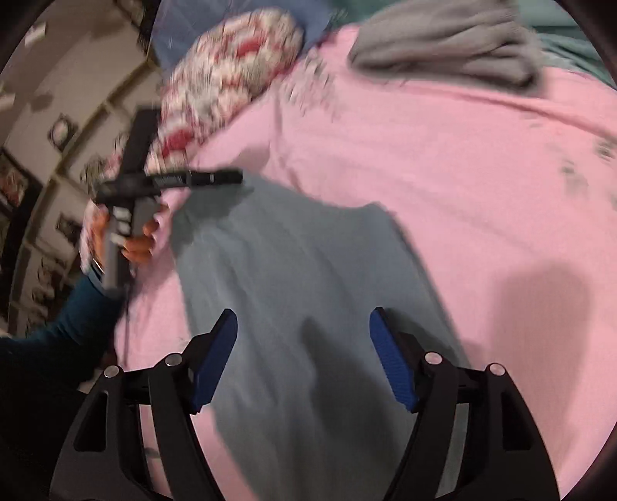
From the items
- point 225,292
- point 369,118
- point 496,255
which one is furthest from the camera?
point 369,118

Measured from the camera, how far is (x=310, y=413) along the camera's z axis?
119 mm

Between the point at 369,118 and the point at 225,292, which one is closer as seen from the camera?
the point at 225,292

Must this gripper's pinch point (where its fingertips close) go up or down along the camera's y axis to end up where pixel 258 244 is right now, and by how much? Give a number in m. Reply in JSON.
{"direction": "up", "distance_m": 0.043}

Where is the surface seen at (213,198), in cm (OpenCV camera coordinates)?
(-11.4, -6.6, 27.6)

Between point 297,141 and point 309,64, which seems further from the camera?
point 309,64

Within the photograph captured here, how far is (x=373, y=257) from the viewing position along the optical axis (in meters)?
0.149

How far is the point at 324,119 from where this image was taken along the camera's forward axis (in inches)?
10.62

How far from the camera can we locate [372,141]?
0.691ft

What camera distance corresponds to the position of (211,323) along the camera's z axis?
0.194m

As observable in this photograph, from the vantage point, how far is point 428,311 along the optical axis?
0.118 metres

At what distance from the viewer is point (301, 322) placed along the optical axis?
152mm

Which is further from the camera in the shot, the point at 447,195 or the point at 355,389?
the point at 447,195

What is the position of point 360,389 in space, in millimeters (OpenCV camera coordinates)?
(31, 77, 115)

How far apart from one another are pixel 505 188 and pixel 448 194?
0.049 metres

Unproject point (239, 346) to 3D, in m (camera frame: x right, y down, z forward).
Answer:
(-0.051, 0.073, 0.167)

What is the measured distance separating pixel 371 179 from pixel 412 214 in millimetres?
53

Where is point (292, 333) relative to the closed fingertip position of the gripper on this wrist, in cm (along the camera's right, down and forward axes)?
(-1.0, 1.8, 2.2)

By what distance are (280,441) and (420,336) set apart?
0.355 feet

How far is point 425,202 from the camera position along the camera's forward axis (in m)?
0.156

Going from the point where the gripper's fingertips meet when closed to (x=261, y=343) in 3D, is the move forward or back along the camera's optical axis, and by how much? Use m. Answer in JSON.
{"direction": "forward", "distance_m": 0.030}

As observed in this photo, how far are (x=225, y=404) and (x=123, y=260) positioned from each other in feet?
0.670

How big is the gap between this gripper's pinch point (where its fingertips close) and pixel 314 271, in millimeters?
43

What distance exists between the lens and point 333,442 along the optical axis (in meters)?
0.104

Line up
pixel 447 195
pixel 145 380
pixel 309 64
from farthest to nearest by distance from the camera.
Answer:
1. pixel 309 64
2. pixel 447 195
3. pixel 145 380

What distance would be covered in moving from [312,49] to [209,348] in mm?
604

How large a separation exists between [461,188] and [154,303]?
35.2 cm
